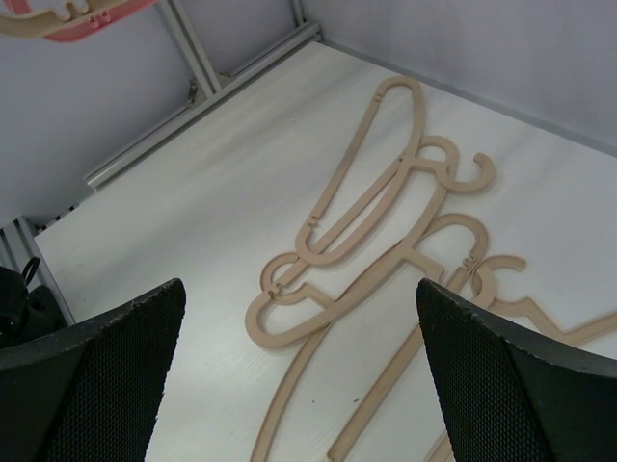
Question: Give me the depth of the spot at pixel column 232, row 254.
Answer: 0.560 m

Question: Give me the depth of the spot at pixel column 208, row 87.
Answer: 0.761 m

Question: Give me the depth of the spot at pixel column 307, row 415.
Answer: 0.414 m

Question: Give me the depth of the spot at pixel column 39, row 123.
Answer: 0.647 m

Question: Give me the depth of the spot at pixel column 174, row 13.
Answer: 0.650 m

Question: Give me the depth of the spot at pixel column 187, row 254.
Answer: 0.579 m

